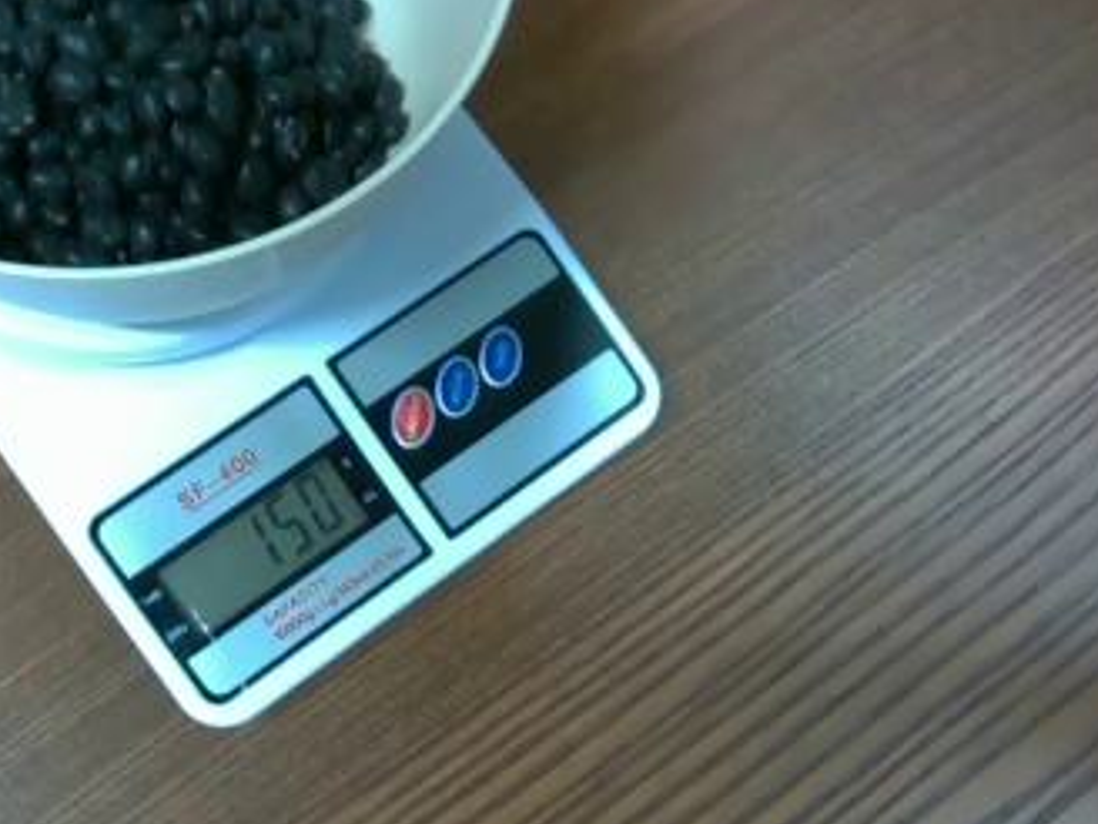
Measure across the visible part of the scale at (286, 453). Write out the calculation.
True size ≈ 14.9 cm
Edges: (32, 494), (502, 161)
Size in pixels = √((502 - 32)² + (494 - 161)²) = 576 px
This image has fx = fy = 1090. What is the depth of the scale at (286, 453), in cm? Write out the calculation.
Depth = focal length · true size / size in pixels = 1090 · 14.9 / 576 = 28.2 cm
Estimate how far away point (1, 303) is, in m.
0.237
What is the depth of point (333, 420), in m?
0.276
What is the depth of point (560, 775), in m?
0.288
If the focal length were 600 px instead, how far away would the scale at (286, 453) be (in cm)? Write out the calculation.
Depth = focal length · true size / size in pixels = 600 · 14.9 / 576 = 15.5 cm
